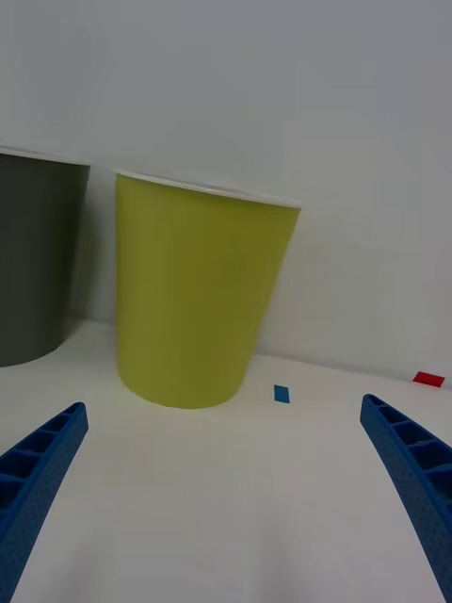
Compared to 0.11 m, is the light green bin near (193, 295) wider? Yes
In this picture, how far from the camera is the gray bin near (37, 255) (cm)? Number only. 38.4
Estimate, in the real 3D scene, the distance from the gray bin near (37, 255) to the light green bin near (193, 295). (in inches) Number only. 6.9
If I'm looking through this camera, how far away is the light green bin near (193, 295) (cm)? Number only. 34.9
